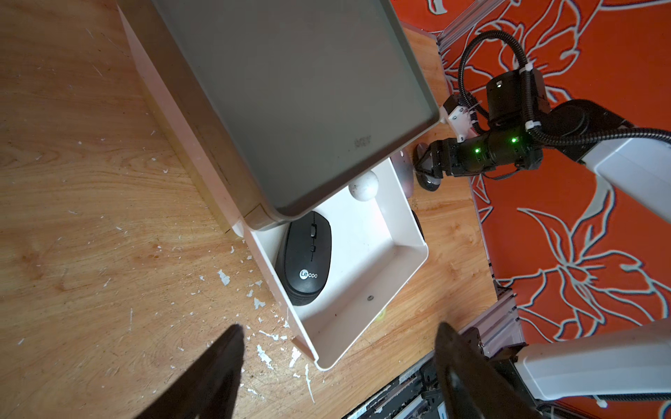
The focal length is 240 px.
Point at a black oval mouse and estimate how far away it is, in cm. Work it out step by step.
Pixel: (304, 255)
Endpoints: (278, 251), (329, 264)
Size in the image = sqrt((329 - 278)^2 + (264 - 251)^2) = 53 px
True size: about 5.9 cm
Depth = focal length * true size / size in the image = 240 * 5.9 / 53 = 26.7 cm
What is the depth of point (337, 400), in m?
0.353
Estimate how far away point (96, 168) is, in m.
0.256
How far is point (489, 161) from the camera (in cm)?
41.0
